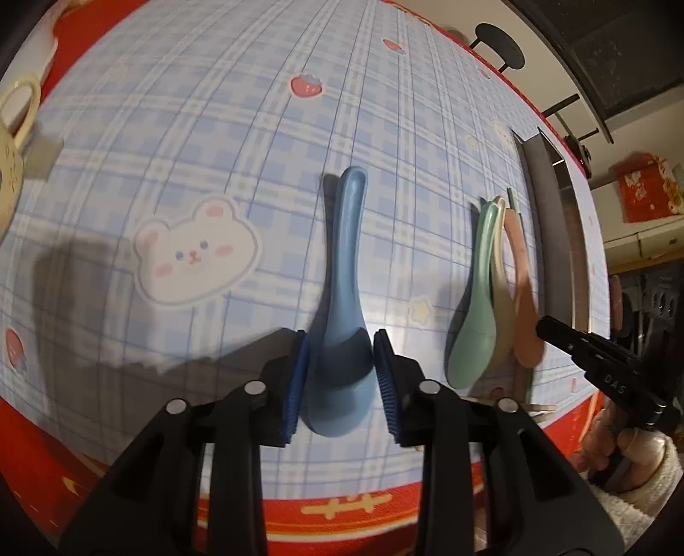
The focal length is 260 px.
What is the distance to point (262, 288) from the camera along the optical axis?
126 mm

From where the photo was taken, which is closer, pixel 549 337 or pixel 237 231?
pixel 237 231

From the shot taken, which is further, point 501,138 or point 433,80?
point 501,138

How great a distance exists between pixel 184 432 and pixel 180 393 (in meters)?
0.06

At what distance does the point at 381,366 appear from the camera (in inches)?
3.98

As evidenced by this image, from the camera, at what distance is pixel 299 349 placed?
10.2 cm

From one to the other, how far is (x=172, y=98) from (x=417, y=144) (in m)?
0.19

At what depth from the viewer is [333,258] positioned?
0.14 m

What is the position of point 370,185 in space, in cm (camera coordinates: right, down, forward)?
(1.8, -5.6, 16.1)

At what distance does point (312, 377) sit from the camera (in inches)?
4.53

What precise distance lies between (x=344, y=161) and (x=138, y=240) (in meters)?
0.13

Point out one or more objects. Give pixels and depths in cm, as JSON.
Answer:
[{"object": "blue spoon", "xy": [342, 274], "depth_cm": 13.4}]

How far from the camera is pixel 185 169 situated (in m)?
0.12

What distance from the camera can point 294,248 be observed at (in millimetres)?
135

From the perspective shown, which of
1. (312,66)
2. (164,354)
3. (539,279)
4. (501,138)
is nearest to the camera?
(164,354)

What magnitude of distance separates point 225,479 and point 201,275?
0.316 ft

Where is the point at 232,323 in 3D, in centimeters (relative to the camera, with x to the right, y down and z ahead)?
(-5.2, 2.4, 11.7)

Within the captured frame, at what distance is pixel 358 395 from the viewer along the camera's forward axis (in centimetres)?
11.5
